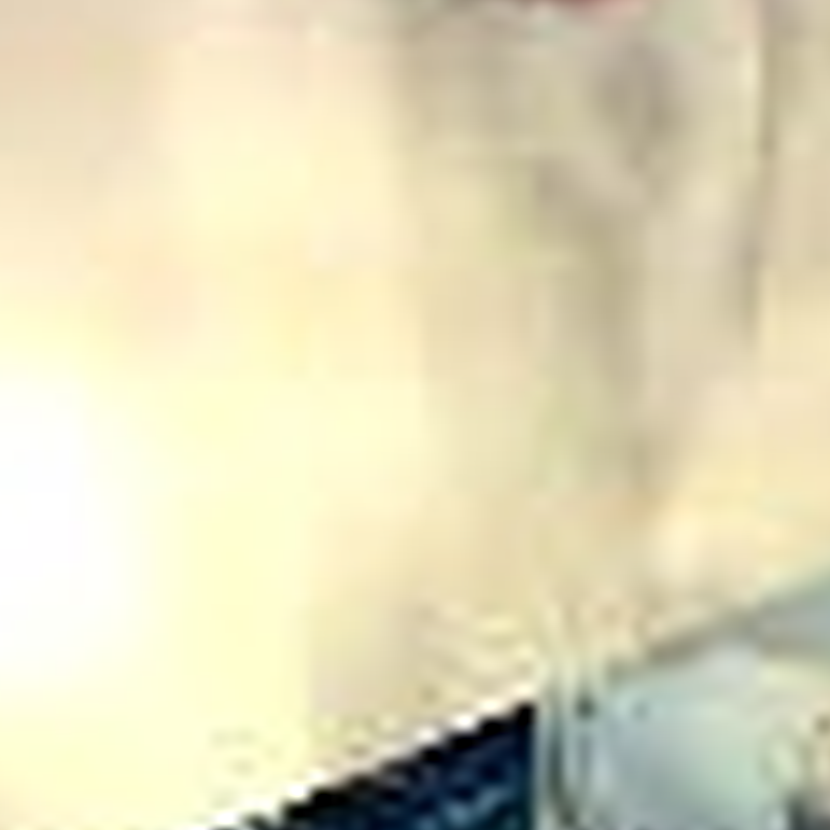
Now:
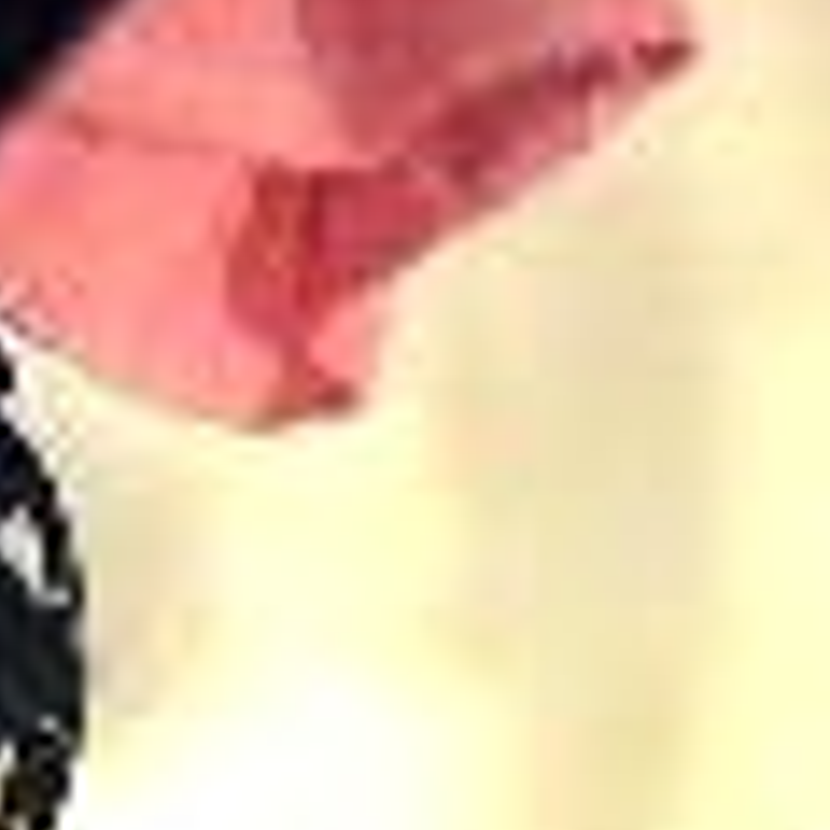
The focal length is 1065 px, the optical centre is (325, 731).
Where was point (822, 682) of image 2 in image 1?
[78, 641]
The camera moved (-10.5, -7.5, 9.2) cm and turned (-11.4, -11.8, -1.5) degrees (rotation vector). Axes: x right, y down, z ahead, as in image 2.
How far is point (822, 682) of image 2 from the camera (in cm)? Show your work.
In image 1: (78, 641)
Lens distortion: too large to triangulate
Estimated depth ≈ 19.8 cm
